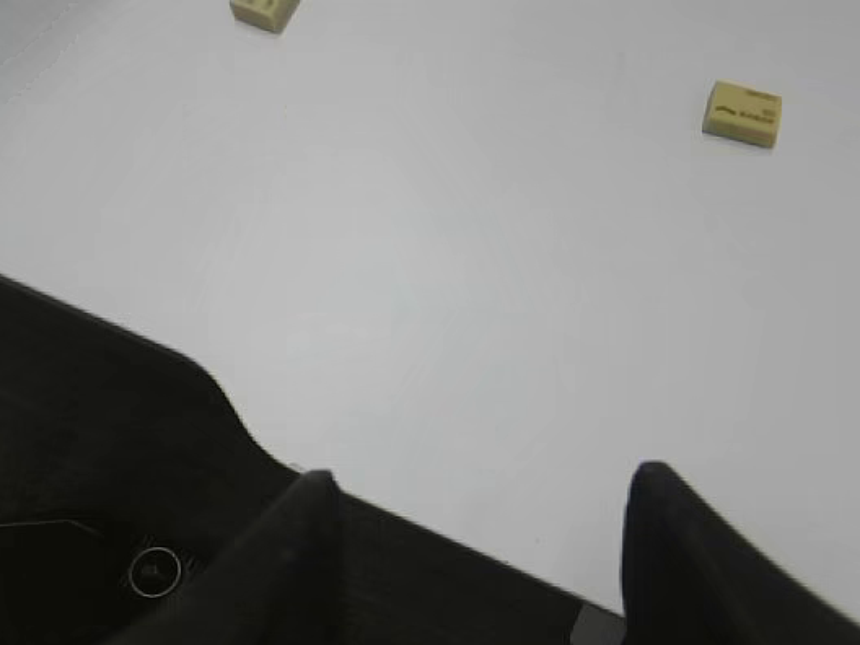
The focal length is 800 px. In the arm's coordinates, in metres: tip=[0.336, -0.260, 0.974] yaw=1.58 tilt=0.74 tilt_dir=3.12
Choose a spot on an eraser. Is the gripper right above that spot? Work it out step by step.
Eraser: pixel (740, 113)
Spot straight below the gripper: (458, 608)
Gap right in the image ≈ 0.123 m
Gap up in the image ≈ 0.202 m
Image right, in the arm's axes = (cos(yaw), sin(yaw)) = (cos(1.58), sin(1.58)) = (-0.009, 1.000)
Image up, in the arm's axes = (-sin(yaw), cos(yaw)) = (-1.000, -0.009)
Move = gap right * image right + gap up * image up = 0.123 * (-0.009, 1.000) + 0.202 * (-1.000, -0.009) = (-0.203, 0.121) m
Target = tip + move = (0.336, -0.260) + (-0.203, 0.121) = (0.133, -0.139) m
Distance to move = sqrt((-0.203)^2 + 0.121^2) = 0.236 m
Lined up (within 0.02 m)? 0.236 >= 0.02, so no
